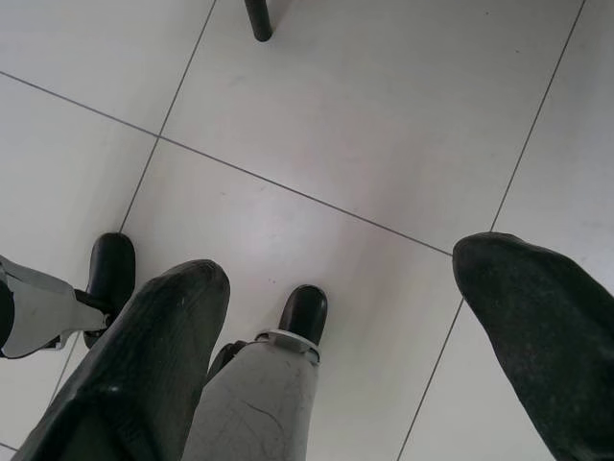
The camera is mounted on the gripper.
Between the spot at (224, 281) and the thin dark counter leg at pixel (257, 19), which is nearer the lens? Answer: That's the spot at (224, 281).
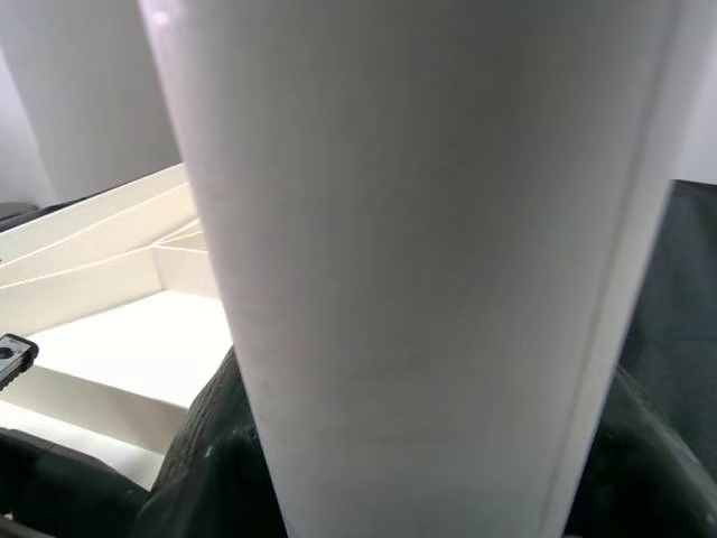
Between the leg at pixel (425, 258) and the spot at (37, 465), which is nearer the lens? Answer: That's the leg at pixel (425, 258).
